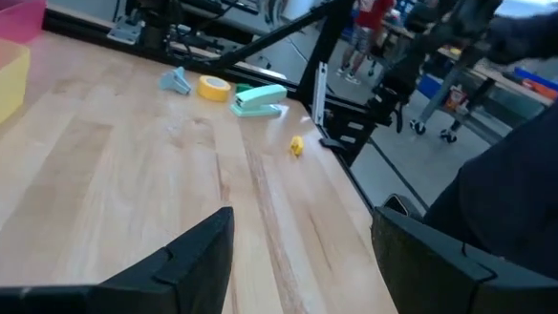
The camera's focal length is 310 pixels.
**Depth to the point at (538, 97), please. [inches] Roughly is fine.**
111 in.

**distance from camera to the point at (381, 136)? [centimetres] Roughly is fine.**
337 cm.

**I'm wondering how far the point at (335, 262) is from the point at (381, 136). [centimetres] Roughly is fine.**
321 cm.

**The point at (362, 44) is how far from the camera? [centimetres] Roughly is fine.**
502 cm.

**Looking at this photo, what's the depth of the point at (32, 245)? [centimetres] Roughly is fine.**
24 cm.

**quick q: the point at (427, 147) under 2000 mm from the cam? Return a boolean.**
False

